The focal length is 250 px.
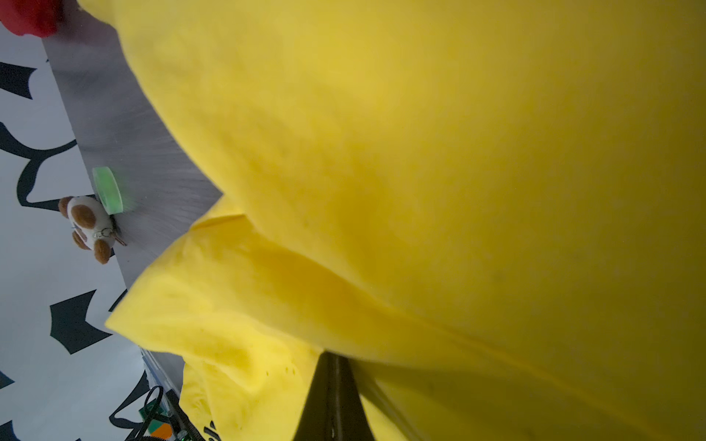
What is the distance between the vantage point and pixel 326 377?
3.03 inches

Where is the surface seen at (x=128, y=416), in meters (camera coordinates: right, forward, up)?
(-0.458, 0.539, -0.396)

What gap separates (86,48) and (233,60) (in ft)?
0.851

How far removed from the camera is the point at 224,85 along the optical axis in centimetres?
6.6

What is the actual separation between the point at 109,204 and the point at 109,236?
0.078 metres

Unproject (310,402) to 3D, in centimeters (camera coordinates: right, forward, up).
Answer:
(-0.8, 6.8, -4.6)

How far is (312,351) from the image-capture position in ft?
0.309

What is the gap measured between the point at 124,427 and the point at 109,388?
0.103 meters

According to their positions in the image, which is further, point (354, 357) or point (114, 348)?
point (114, 348)

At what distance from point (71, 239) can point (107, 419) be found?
0.363 m

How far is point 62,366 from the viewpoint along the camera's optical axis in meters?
0.446

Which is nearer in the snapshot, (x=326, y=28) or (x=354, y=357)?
(x=326, y=28)

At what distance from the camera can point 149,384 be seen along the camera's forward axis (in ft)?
1.801

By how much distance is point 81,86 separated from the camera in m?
0.262

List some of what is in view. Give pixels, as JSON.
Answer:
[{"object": "yellow fabric", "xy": [458, 153]}]

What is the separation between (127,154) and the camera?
0.709ft

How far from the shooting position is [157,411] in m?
0.426

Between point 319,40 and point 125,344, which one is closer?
point 319,40
